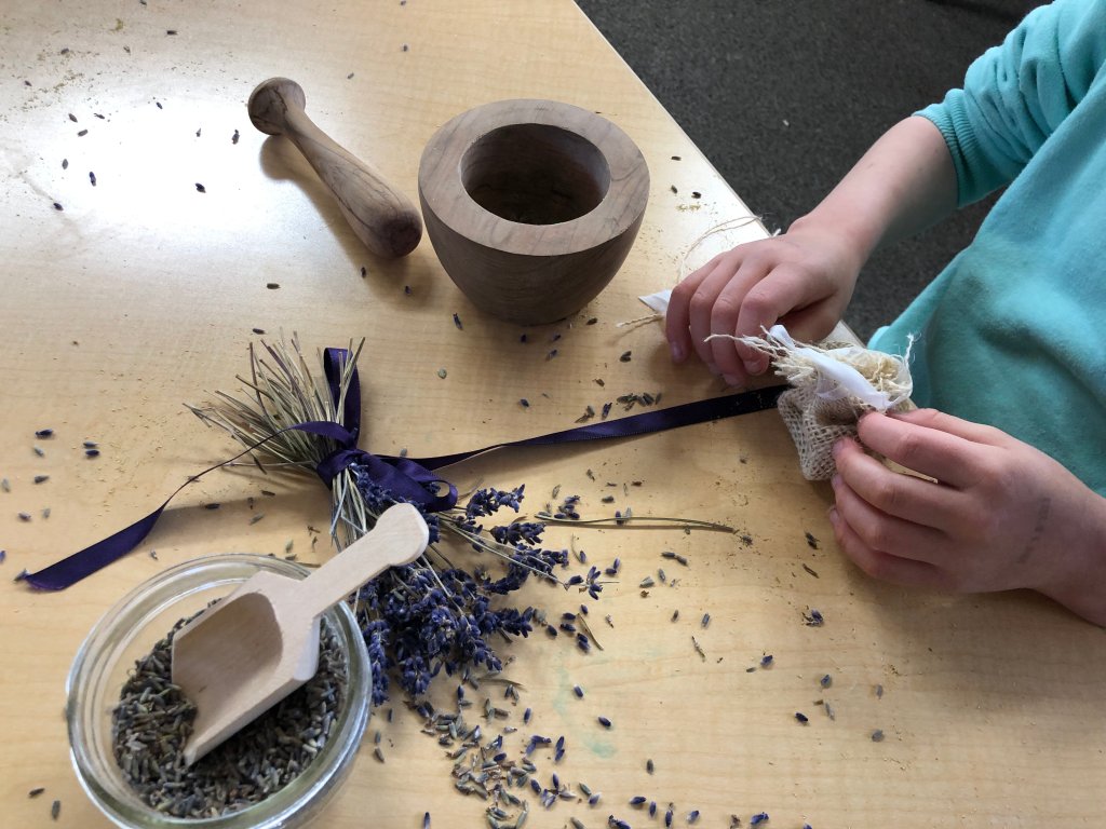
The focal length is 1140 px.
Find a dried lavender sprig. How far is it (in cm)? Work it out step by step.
Pixel: (638, 521)
Opposite edges: (535, 515), (736, 528)
Apparent size = √((736 - 535)² + (528 - 515)²) = 201 px
True size ≈ 9.0 cm
Depth = focal length × true size / apparent size = 1140 × 9.0 / 201 = 51.0 cm
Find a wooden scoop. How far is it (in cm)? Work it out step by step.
Pixel: (277, 630)
Opposite edges: (186, 743), (416, 511)
Apparent size = √((416 - 186)² + (743 - 511)²) = 327 px
True size ≈ 11.7 cm
Depth = focal length × true size / apparent size = 1140 × 11.7 / 327 = 40.8 cm
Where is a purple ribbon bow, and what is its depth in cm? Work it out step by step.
Pixel: (400, 470)
Opposite edges: (29, 574), (781, 386)
Apparent size = √((781 - 29)² + (574 - 386)²) = 775 px
True size ≈ 34.0 cm
Depth = focal length × true size / apparent size = 1140 × 34.0 / 775 = 50.0 cm
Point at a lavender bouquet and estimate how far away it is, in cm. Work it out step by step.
Pixel: (421, 588)
Opposite edges: (252, 347), (501, 664)
Apparent size = √((501 - 252)² + (664 - 347)²) = 403 px
True size ≈ 17.3 cm
Depth = focal length × true size / apparent size = 1140 × 17.3 / 403 = 48.9 cm
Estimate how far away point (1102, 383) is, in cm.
57.7
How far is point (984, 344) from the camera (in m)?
0.634
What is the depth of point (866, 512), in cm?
49.7
